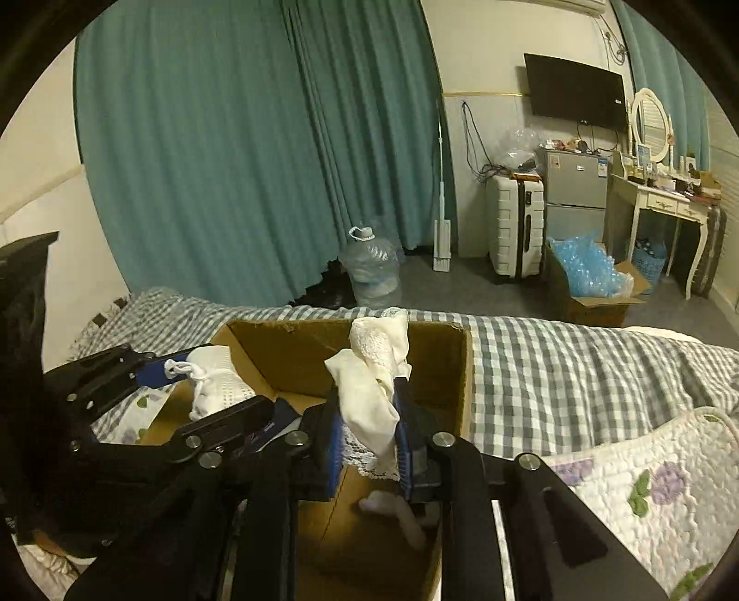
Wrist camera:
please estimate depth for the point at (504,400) Approx. 24.3 cm.
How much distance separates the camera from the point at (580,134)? Approx. 114.7 cm.
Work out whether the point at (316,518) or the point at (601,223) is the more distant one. The point at (601,223).
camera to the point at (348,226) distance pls Approx. 209.5 cm.
